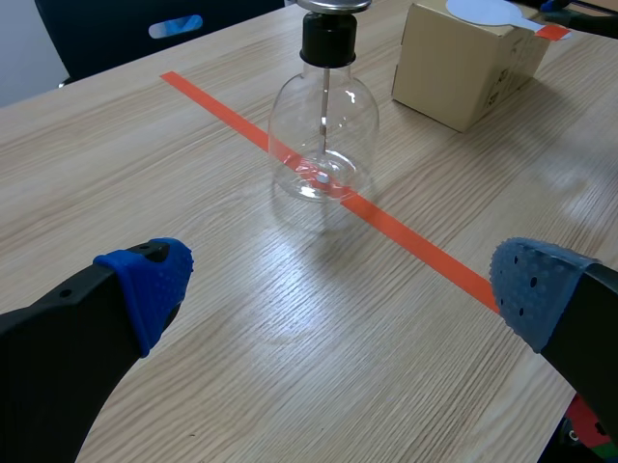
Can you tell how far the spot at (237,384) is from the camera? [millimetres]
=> 236 millimetres
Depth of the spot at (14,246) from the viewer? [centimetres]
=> 30.3 centimetres
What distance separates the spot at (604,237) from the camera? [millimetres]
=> 310 millimetres
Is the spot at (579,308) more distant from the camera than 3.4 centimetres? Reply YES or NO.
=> YES
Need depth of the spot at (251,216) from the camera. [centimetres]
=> 32.2 centimetres
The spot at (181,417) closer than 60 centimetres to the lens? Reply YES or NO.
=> YES
